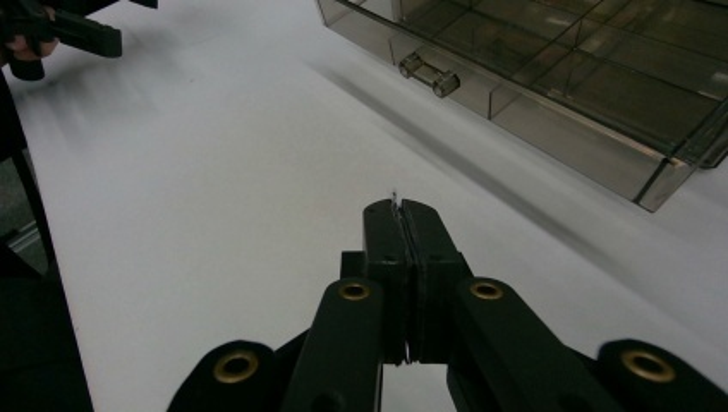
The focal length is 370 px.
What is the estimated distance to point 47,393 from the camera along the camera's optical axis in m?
0.201

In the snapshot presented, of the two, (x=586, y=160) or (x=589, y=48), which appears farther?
(x=589, y=48)

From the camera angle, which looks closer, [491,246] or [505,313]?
[505,313]

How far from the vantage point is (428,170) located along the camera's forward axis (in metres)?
0.217

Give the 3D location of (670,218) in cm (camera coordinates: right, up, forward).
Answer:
(14.4, -0.6, 17.4)

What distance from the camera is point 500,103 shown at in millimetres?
168

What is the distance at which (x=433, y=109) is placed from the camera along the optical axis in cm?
24.5

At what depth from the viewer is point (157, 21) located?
0.411 meters

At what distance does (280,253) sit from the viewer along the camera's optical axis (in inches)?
8.06

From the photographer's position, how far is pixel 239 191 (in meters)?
0.237

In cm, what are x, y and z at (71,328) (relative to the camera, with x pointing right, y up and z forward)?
(-18.7, -7.9, 23.8)

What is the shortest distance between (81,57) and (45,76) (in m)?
0.039

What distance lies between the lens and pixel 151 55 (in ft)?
1.199

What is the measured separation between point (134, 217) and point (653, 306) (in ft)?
0.939

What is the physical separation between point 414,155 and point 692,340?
0.152 m

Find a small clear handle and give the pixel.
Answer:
(430,74)

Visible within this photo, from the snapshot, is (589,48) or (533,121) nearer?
(533,121)

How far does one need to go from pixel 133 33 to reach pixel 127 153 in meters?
0.203
